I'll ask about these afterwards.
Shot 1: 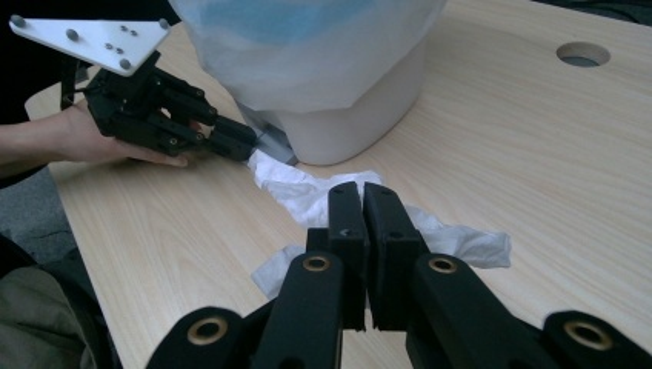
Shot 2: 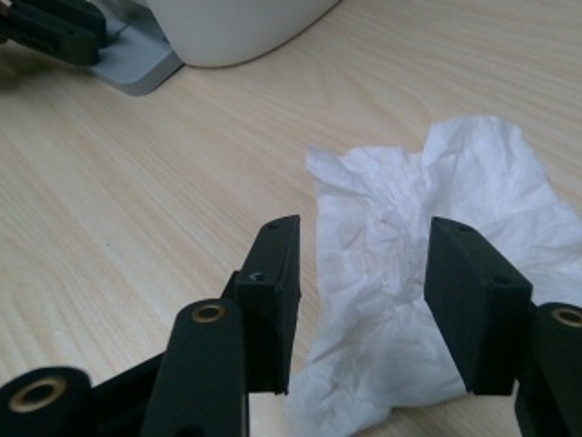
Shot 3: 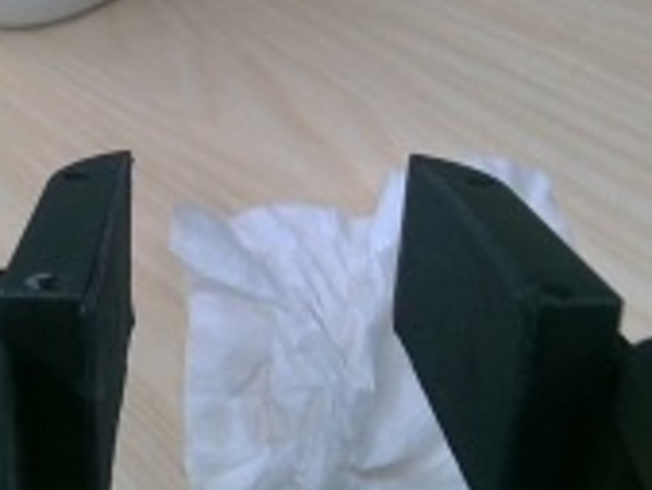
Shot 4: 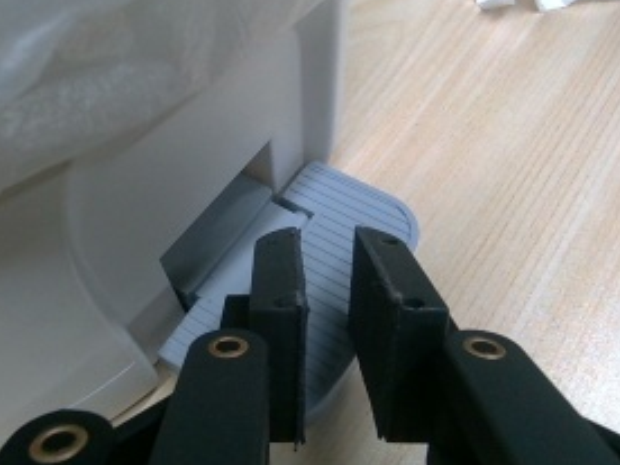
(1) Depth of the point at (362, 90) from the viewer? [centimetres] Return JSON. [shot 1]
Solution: {"value_cm": 24.2}
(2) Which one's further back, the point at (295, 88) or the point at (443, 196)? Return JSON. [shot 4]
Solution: {"value": "point at (443, 196)"}
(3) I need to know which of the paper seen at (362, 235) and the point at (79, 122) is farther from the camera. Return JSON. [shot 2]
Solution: {"value": "point at (79, 122)"}
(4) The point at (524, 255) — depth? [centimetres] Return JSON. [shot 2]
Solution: {"value_cm": 13.6}
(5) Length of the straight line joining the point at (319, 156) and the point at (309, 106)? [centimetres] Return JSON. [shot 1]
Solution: {"value_cm": 6.9}
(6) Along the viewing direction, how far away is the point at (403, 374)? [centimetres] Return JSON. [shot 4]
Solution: {"value_cm": 7.3}
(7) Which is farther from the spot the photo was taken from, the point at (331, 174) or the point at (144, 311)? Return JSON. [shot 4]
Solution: {"value": "point at (331, 174)"}
